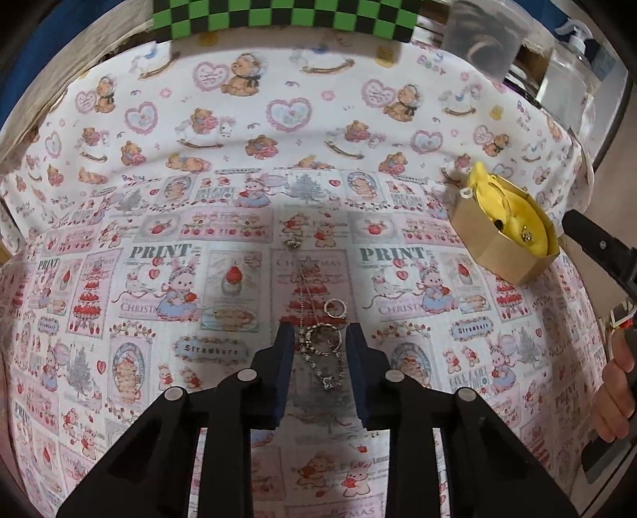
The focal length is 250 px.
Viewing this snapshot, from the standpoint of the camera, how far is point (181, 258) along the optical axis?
6.03 inches

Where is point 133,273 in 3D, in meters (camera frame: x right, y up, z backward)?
(-0.133, -0.005, -0.141)

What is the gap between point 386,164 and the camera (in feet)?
0.743

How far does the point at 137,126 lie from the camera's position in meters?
0.147

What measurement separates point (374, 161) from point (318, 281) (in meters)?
0.143

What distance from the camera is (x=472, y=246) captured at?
189 millimetres

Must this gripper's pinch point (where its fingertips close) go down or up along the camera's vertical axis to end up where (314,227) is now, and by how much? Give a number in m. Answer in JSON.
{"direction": "up", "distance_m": 0.064}

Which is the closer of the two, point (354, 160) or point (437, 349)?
point (437, 349)

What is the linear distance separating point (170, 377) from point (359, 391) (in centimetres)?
10.6

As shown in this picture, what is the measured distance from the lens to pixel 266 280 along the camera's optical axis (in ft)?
0.510

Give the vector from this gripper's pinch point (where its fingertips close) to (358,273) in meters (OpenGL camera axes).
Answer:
(0.029, 0.030, -0.037)

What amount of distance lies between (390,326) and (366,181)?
14.0cm

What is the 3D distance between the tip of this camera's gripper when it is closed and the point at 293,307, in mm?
24

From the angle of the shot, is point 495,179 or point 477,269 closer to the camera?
point 477,269

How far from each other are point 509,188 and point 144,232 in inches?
14.72

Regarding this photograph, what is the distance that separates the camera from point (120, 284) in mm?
135

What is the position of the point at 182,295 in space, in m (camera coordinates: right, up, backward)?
(-0.087, -0.019, -0.139)

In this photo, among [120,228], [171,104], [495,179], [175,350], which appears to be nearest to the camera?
[175,350]

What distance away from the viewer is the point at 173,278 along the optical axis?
0.473ft

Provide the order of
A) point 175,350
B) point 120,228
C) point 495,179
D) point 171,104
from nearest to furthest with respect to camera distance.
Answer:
point 175,350 < point 171,104 < point 120,228 < point 495,179

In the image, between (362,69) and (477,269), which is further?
(477,269)

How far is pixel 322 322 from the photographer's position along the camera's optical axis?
0.476 ft

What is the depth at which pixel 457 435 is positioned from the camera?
51 millimetres

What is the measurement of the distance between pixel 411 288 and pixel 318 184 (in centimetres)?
12.0

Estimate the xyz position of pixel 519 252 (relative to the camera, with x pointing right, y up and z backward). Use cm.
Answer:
(16.8, 1.2, -15.1)

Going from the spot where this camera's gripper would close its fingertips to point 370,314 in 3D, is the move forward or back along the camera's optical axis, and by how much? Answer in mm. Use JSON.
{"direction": "forward", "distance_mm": 20}

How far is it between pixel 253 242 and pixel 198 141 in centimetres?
11.0
